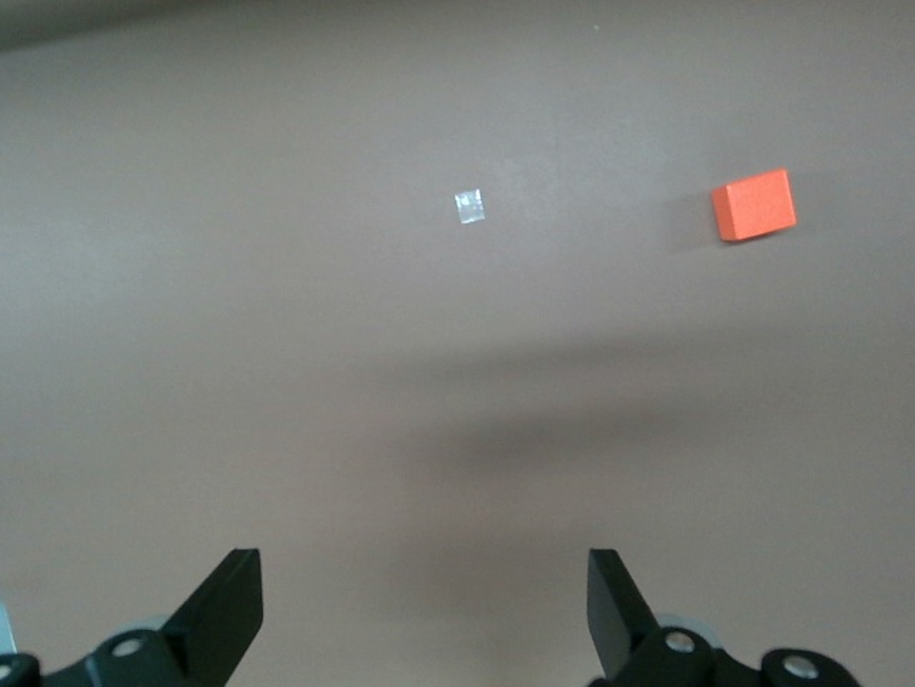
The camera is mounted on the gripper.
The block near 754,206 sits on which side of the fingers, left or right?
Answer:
right
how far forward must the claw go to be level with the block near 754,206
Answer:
32.1cm
